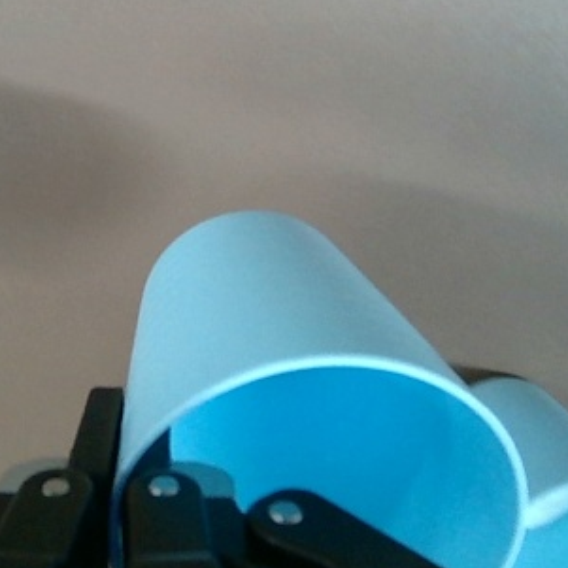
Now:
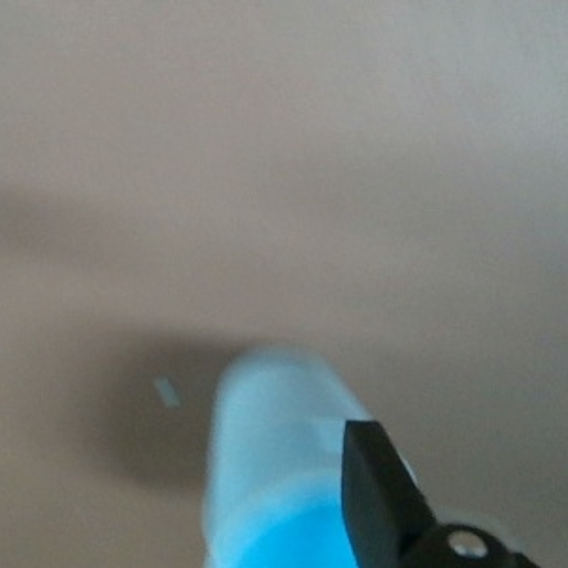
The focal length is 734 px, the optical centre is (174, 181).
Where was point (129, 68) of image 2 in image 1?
[396, 140]
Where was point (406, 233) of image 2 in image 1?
out of view
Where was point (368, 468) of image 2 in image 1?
on the gripper
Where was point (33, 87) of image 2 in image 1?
[303, 157]
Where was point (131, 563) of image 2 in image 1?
hidden
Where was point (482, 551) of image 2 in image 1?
on the gripper
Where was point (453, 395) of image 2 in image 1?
out of view
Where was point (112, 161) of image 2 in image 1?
[370, 223]
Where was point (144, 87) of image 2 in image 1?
[408, 157]
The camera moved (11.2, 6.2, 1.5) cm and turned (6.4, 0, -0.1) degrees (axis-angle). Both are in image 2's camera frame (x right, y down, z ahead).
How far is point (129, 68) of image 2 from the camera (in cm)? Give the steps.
Match in image 1: (396, 140)
Lens distortion: small
Without the rotation = (396, 140) rotated by (-6.4, 0, 0.1) degrees = (396, 222)
Disparity in x = 396 − 129 = 267 px
Pixels from centre = 396 − 174 = 222 px
Depth = (focal length × move right − pixels from centre × move ahead) / disparity = (734 × 11.2 − 222 × 1.5) / 267 = (8220.8 − 333) / 267 = 7887.8 / 267 = 29.5 cm
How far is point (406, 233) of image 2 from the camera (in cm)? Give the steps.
Match in image 1: out of view, so can't triangulate
Estimated depth ≈ 31.0 cm
